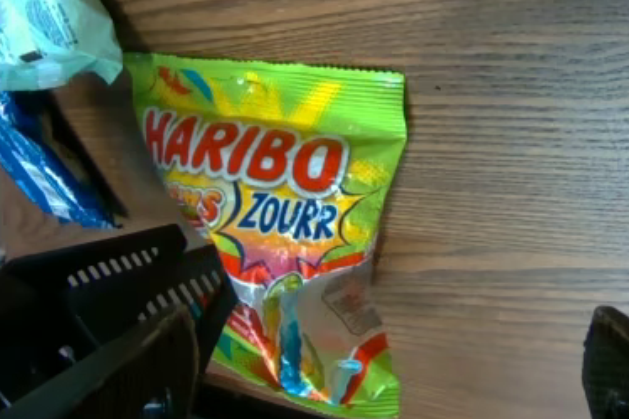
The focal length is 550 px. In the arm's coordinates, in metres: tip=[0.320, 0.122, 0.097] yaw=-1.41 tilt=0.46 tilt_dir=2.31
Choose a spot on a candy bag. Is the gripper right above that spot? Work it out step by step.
Candy bag: at (278, 137)
Where the gripper would land: (519, 50)
Gap right in the picture ≈ -0.089 m
Gap up in the picture ≈ -0.053 m
Picture right, in the arm's axes = (cos(yaw), sin(yaw)) = (cos(-1.41), sin(-1.41)) = (0.160, -0.987)
Picture up, in the arm's axes = (-sin(yaw), cos(yaw)) = (0.987, 0.160)
Move = gap right × picture right + gap up × picture up = -0.089 × (0.160, -0.987) + (-0.053) × (0.987, 0.160) = (-0.067, 0.079) m
New position = tip + move = (0.320, 0.122) + (-0.067, 0.079) = (0.253, 0.201) m
Length of the move = √((-0.067)² + 0.079²) = 0.104 m
Lined up (within 0.02 m)? 0.104 ≥ 0.02, so no
